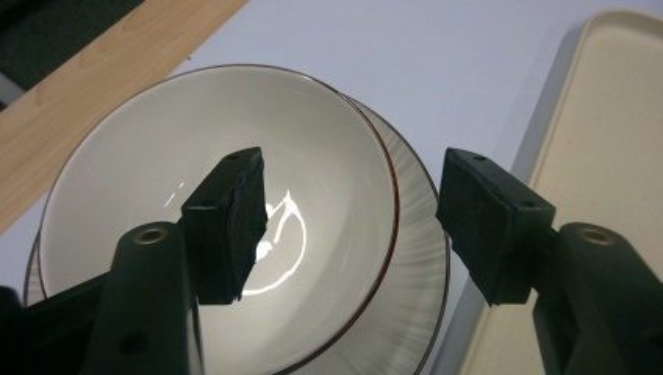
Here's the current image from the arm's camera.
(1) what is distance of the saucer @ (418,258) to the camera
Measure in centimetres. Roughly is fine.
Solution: 16 cm
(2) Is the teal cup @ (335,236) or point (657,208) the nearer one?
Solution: teal cup not found
